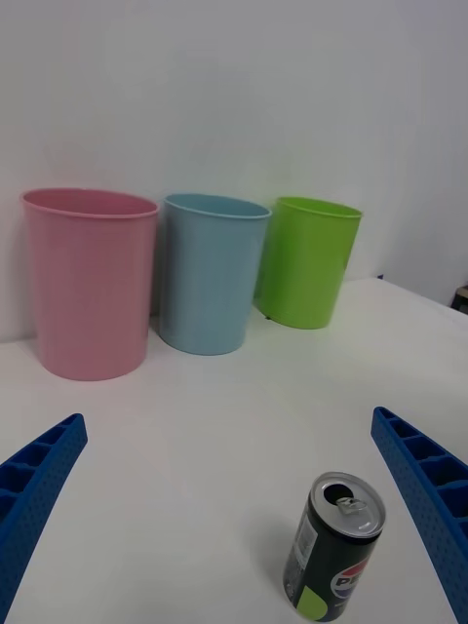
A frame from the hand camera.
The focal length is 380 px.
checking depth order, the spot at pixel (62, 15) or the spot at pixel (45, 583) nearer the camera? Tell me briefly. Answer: It's the spot at pixel (45, 583).
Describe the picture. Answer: Pink, blue and green bins stand by a white wall on a white surface, with an opened drink can in front between two blue gripper fingers.
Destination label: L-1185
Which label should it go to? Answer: L-1185
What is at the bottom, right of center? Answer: an opened soda can
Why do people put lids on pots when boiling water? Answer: A lid traps heat so the water boils faster.
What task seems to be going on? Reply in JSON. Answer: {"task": "picking up a can, possibly to put it in one of the bins"}
